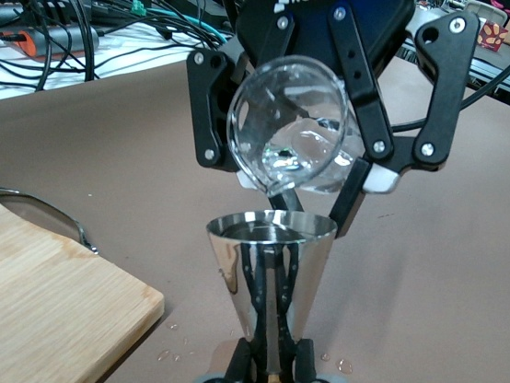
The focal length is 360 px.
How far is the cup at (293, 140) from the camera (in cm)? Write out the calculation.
Actual size ≈ 5.6 cm
Endpoints: (287, 56), (297, 187)
Size in pixels = √((297 − 287)² + (187 − 56)²) = 131 px
Distance from the camera = focal length × actual size / size in pixels = 360 × 5.6 / 131 = 15.4 cm
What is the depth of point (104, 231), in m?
0.270
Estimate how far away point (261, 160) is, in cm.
16.9
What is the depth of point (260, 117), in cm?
16.7
